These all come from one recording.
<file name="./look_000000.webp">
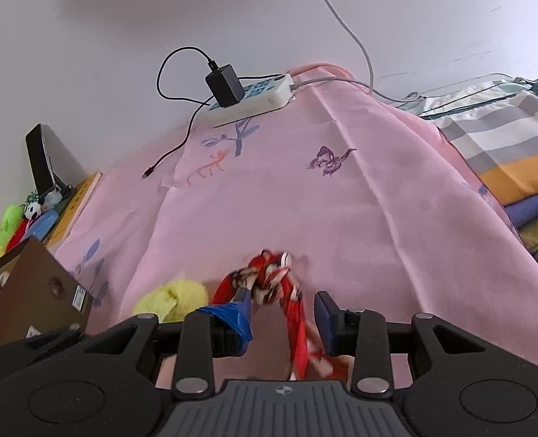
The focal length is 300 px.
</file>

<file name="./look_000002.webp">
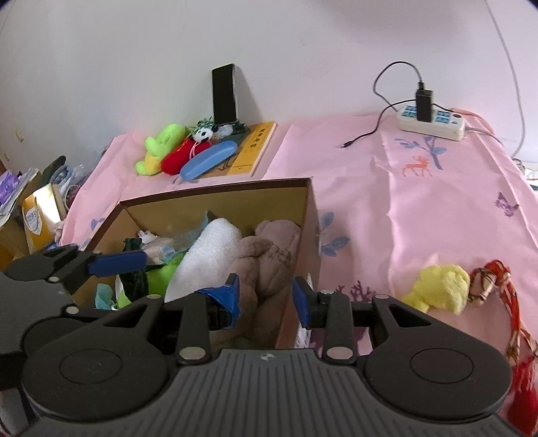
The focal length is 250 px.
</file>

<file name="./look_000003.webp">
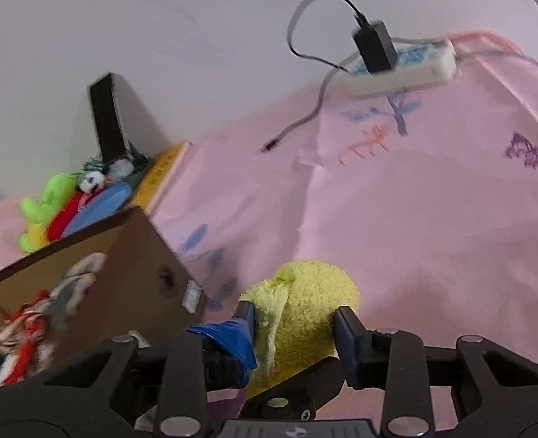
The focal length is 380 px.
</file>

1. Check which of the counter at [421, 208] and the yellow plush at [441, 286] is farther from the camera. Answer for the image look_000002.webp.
It's the counter.
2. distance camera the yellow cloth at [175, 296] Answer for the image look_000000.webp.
Around 8.2 inches.
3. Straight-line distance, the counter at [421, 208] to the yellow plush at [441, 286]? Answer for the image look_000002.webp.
It comes to 6.2 inches.
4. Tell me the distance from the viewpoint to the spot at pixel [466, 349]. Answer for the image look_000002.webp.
It's roughly 1.8 inches from the lens.
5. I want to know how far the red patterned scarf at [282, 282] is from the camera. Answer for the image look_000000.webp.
I'd say 8.3 inches.
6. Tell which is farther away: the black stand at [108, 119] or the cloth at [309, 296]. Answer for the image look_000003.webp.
Probably the black stand.
